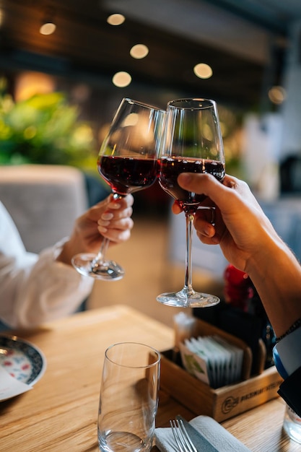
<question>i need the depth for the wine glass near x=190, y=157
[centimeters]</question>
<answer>73.0</answer>
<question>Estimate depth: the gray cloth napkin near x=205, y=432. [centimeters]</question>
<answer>74.7</answer>
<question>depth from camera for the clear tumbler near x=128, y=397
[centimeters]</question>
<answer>67.2</answer>
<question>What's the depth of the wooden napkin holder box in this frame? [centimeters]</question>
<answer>78.8</answer>
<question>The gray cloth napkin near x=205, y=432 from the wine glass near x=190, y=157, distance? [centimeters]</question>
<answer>32.5</answer>
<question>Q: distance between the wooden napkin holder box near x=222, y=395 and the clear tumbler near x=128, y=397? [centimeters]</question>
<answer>16.4</answer>
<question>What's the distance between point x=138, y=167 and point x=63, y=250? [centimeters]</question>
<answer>30.7</answer>
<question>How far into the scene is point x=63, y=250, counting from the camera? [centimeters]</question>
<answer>108.7</answer>
